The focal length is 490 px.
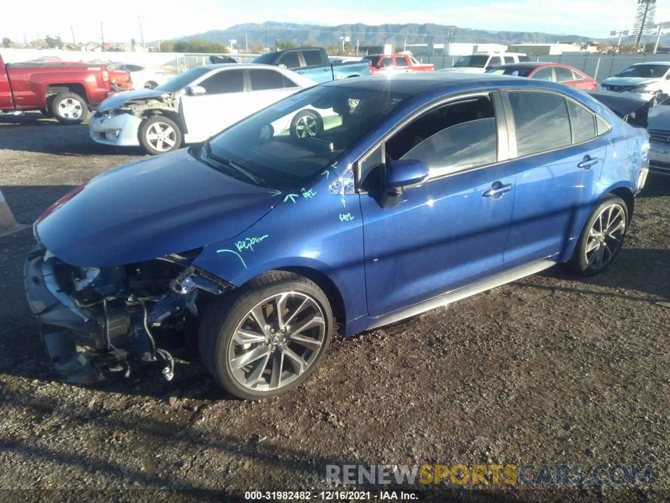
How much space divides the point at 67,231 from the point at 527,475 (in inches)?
111

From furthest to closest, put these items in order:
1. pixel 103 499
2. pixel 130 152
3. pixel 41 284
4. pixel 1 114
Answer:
1. pixel 1 114
2. pixel 130 152
3. pixel 41 284
4. pixel 103 499

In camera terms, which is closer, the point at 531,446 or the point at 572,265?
the point at 531,446

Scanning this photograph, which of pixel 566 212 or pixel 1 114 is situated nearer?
pixel 566 212

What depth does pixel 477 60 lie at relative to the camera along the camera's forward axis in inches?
808

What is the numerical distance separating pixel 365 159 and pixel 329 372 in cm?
136

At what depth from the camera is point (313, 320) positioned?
2.87 meters

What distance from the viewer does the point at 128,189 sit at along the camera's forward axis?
10.5 feet

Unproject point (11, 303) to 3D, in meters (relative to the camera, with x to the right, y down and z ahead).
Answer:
(-2.51, 0.41, 3.78)

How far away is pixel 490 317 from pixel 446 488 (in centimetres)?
172

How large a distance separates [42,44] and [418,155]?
83590 millimetres

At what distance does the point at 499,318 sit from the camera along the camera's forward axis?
376cm

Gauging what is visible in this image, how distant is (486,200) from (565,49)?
180 ft

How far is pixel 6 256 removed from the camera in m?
4.57

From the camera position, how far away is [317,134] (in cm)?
352

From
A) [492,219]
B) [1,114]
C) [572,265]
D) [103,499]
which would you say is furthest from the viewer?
[1,114]

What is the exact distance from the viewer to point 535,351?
336cm

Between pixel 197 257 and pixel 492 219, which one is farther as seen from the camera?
pixel 492 219

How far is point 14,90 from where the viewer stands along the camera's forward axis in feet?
37.9

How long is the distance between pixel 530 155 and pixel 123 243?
9.41 ft

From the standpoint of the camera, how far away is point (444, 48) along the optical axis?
55.2 m

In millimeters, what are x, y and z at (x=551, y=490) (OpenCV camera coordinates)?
(1034, 1141, 2324)

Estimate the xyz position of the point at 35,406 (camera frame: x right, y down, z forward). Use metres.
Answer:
(-1.70, 0.87, 2.76)
